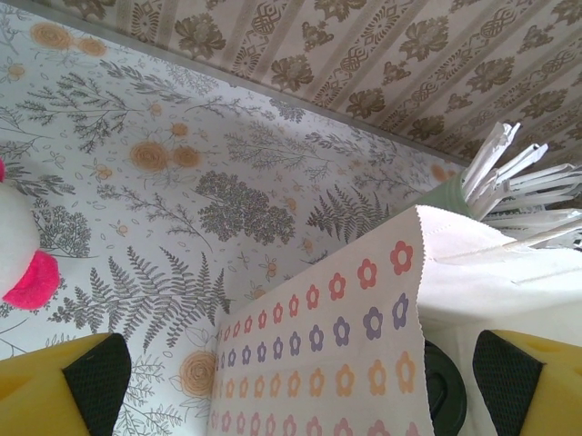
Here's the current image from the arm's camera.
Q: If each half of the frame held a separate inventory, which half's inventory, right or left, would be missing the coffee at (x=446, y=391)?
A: left
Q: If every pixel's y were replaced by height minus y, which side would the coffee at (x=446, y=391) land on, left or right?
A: right
